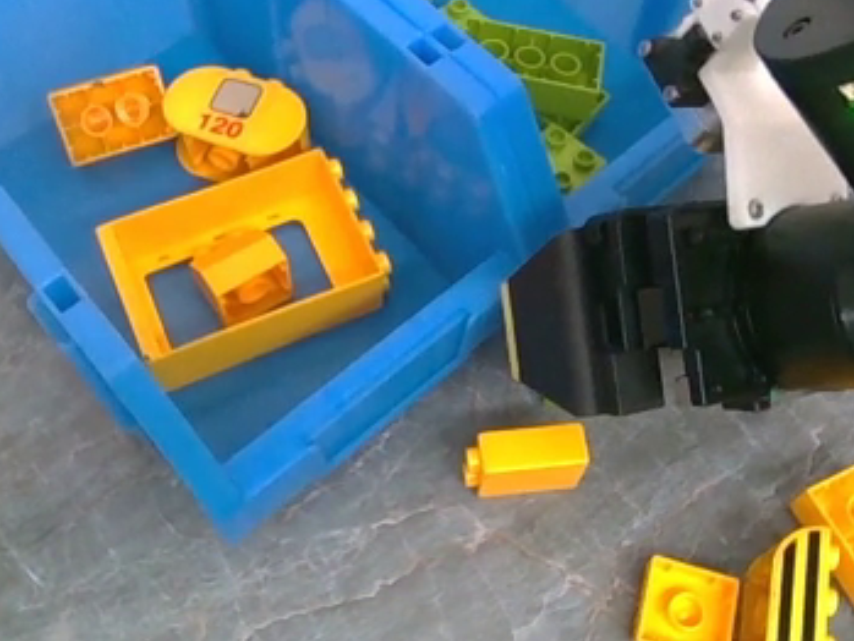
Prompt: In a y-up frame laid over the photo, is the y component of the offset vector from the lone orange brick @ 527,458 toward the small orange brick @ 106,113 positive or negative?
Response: positive

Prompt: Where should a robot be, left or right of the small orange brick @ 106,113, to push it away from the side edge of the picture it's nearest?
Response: left

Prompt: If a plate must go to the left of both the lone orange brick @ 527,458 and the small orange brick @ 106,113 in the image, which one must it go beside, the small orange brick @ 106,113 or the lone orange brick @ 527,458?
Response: the small orange brick

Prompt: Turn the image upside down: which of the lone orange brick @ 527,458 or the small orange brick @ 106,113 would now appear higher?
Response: the lone orange brick

